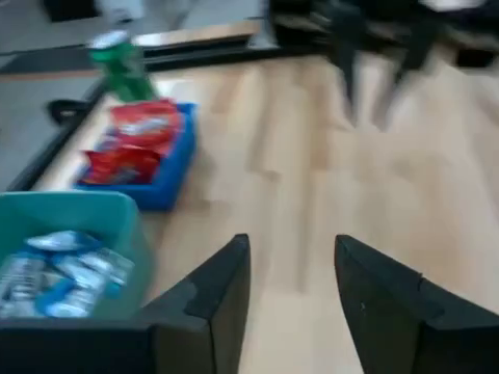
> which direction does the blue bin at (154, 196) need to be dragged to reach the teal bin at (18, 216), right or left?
left
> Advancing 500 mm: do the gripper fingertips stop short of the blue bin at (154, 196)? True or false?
false
